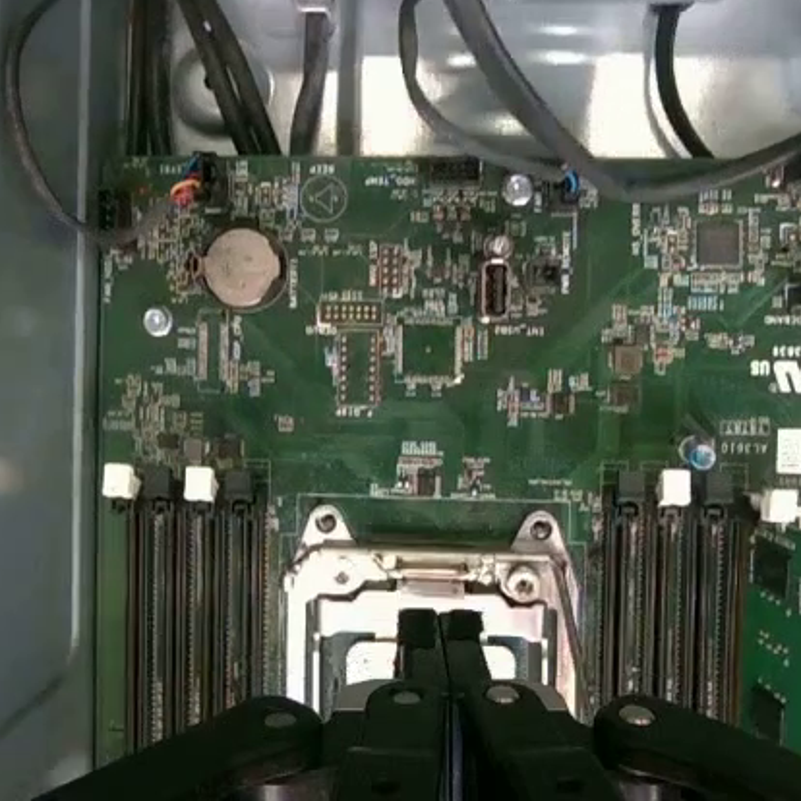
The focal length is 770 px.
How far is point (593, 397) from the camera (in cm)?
19.8
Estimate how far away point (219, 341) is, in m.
0.20
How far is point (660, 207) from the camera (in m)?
0.20
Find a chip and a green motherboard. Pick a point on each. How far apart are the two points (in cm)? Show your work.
Chip: pixel (718, 235), depth: about 19.6 cm
Green motherboard: pixel (740, 389), depth: about 19.6 cm
Gap in the image plane: about 4.0 cm
Depth gap = 19.6 - 19.6 = 0.0 cm
Straight-line distance = sqrt(gap in the image plane^2 + depth gap^2) = sqrt(4.0^2 + 0.0^2) = 4.0 cm
